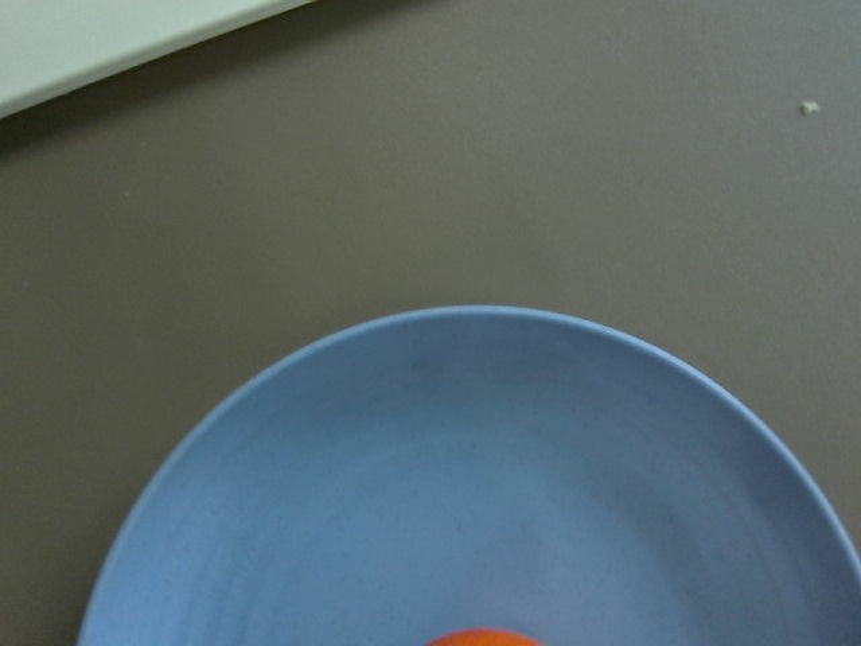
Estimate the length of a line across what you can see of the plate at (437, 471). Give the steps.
Actual span ≈ 18.3 cm
Edges: (155, 476), (809, 476)
Span in pixels = 809 − 155 = 654 px
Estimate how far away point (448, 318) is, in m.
0.181
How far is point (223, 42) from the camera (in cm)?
22.6
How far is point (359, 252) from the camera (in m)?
0.215
